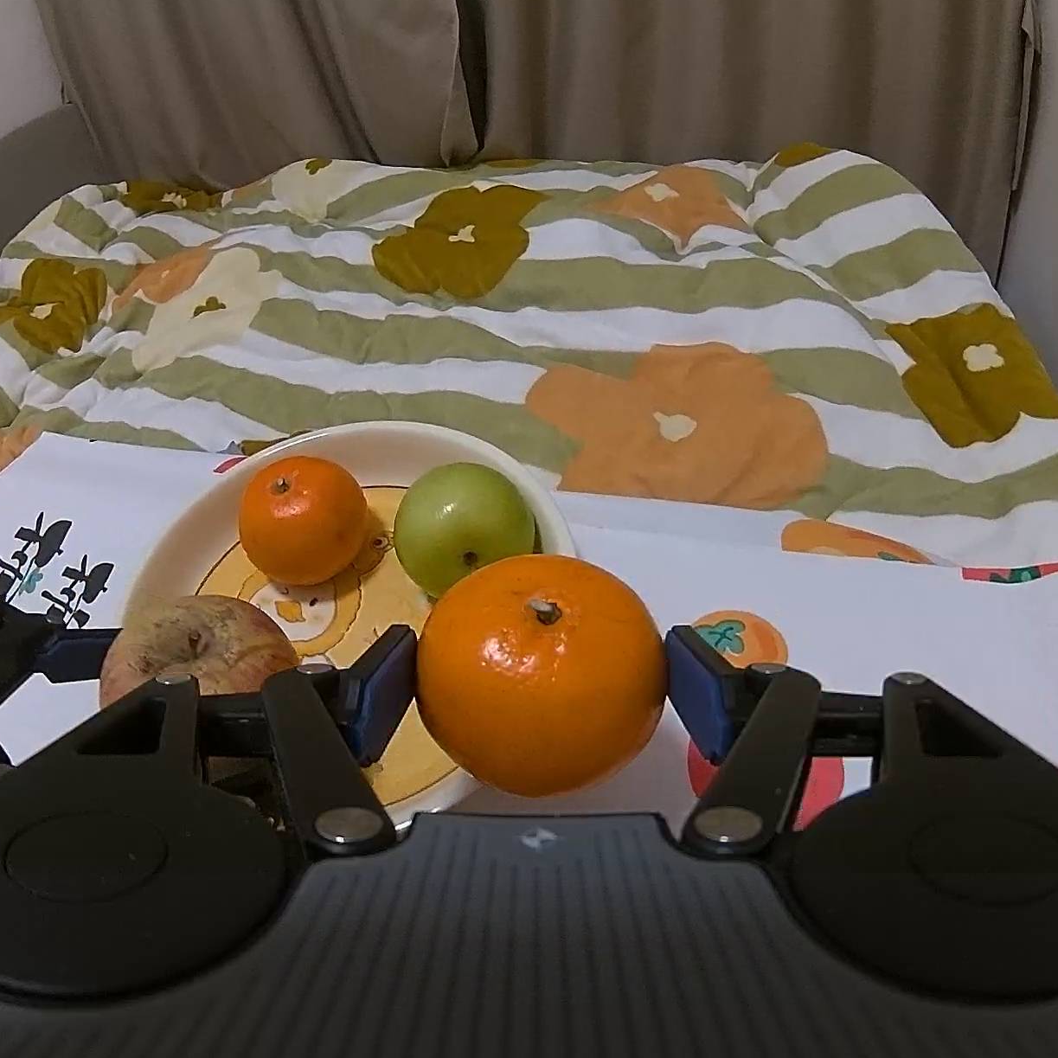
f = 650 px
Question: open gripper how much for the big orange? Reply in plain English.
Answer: Just about 0.050 m.

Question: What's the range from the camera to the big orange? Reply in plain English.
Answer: Around 0.115 m.

